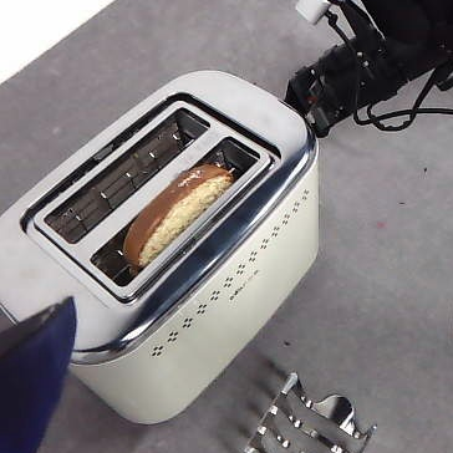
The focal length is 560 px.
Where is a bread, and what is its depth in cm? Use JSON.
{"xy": [200, 186], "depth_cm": 40.9}
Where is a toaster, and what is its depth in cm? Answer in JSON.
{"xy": [162, 329], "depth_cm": 36.8}
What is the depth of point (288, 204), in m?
0.42
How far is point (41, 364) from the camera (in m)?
0.10
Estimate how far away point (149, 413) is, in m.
0.45
